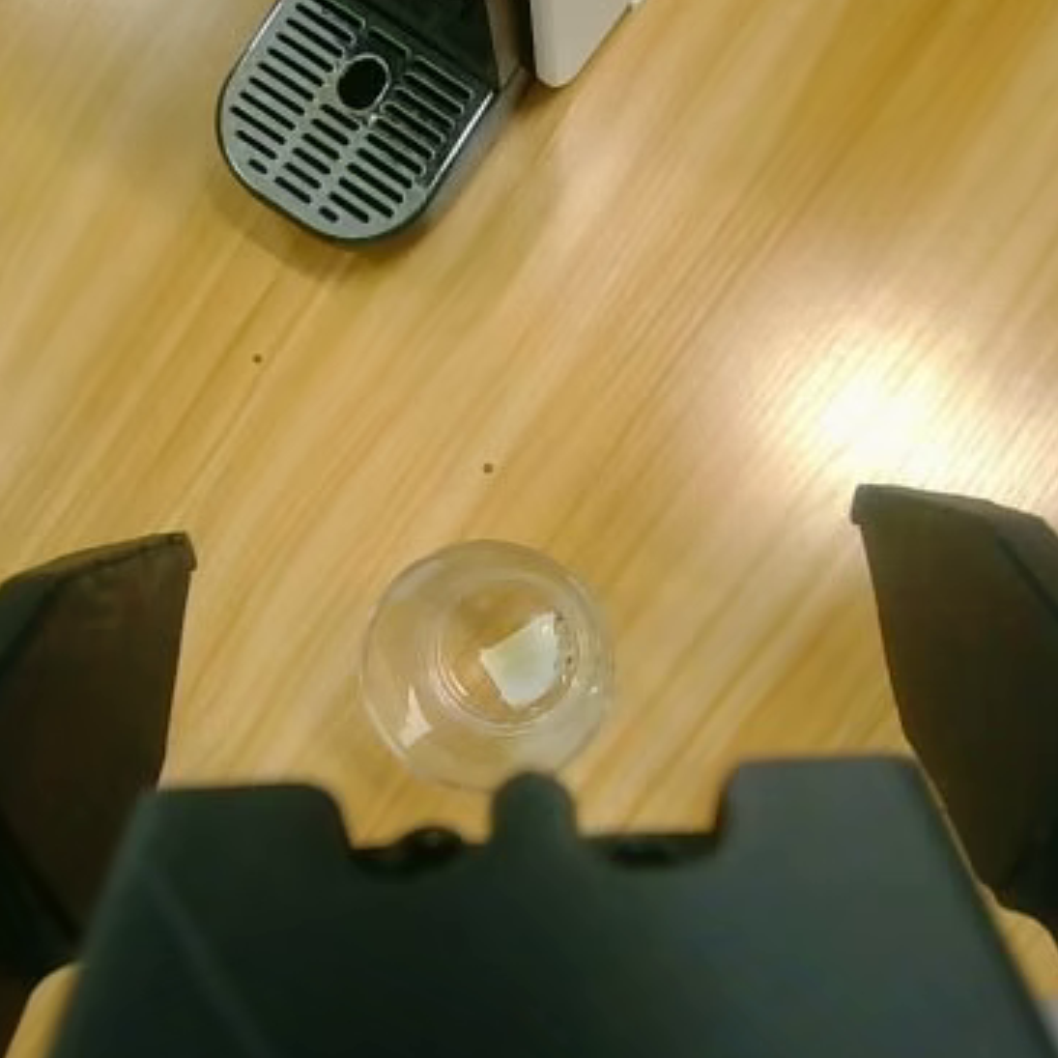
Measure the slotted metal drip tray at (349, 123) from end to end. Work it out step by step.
True span ≈ 8.3 cm
Opposite edges: (244, 59), (442, 184)
Span in the image = √((442 - 244)² + (184 - 59)²) = 234 px
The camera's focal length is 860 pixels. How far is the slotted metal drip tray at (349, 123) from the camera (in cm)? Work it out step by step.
Depth = focal length × true span / span in the image = 860 × 8.3 / 234 = 30.5 cm
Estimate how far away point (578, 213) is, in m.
0.318
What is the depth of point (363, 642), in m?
0.320
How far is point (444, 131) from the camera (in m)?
0.297
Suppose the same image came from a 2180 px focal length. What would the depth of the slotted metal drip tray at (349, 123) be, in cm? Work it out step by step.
Depth = focal length × true span / span in the image = 2180 × 8.3 / 234 = 77.3 cm
